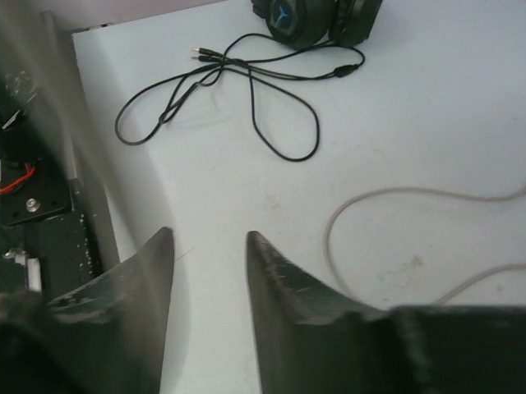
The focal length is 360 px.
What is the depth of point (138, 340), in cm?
7.9
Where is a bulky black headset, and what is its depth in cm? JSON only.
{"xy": [302, 20], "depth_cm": 44.5}
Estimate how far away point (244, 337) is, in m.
0.302
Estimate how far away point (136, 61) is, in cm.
51.0
